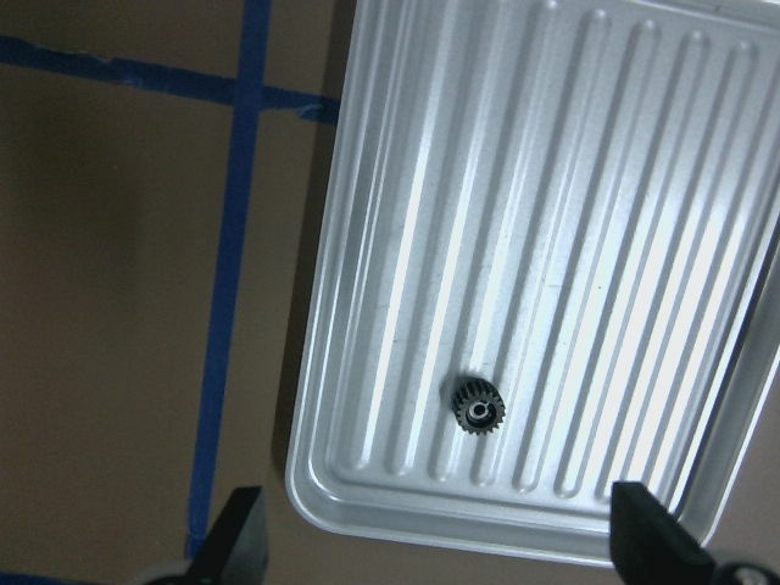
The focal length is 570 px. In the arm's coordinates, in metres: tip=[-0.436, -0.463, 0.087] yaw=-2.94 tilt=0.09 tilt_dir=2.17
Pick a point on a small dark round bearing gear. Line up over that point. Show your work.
Small dark round bearing gear: at (478, 405)
Going straight down, the gripper lands at: (412, 383)
Offset right in the image ~ 0.028 m
Offset up in the image ~ -0.009 m
Image right, in the arm's axes = (cos(yaw), sin(yaw)) = (cos(-2.94), sin(-2.94)) = (-0.980, -0.200)
Image up, in the arm's axes = (-sin(yaw), cos(yaw)) = (0.200, -0.980)
Move = offset right * image right + offset up * image up = 0.028 * (-0.980, -0.200) + (-0.009) * (0.200, -0.980) = (-0.029, 0.003) m
Target = tip + move = (-0.436, -0.463) + (-0.029, 0.003) = (-0.465, -0.460) m
Distance to move = sqrt((-0.029)**2 + 0.003**2) = 0.029 m
Already lined up (within 0.02 m)? 0.029 >= 0.02, so no
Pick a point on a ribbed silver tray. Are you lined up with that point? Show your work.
Ribbed silver tray: at (553, 207)
Going straight down, the gripper lands at: (412, 383)
Offset right in the image ~ 0.058 m
Offset up in the image ~ 0.076 m
Image right, in the arm's axes = (cos(yaw), sin(yaw)) = (cos(-2.94), sin(-2.94)) = (-0.980, -0.200)
Image up, in the arm's axes = (-sin(yaw), cos(yaw)) = (0.200, -0.980)
Move = offset right * image right + offset up * image up = 0.058 * (-0.980, -0.200) + 0.076 * (0.200, -0.980) = (-0.042, -0.086) m
Target = tip + move = (-0.436, -0.463) + (-0.042, -0.086) = (-0.478, -0.549) m
Distance to move = sqrt((-0.042)**2 + (-0.086)**2) = 0.096 m
Lined up (within 0.02 m)? 0.096 >= 0.02, so no
